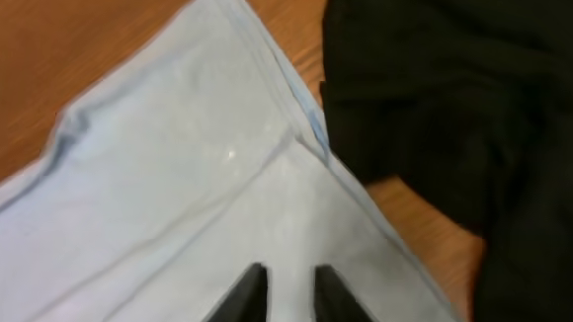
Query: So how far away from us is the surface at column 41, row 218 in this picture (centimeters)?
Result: 27.8 cm
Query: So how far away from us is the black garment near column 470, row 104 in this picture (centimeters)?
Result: 22.2 cm
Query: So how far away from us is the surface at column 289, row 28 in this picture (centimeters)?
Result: 25.8 cm
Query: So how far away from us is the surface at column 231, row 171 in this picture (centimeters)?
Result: 25.8 cm
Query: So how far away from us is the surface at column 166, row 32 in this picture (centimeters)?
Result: 27.1 cm
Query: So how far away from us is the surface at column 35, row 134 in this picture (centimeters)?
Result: 28.3 cm
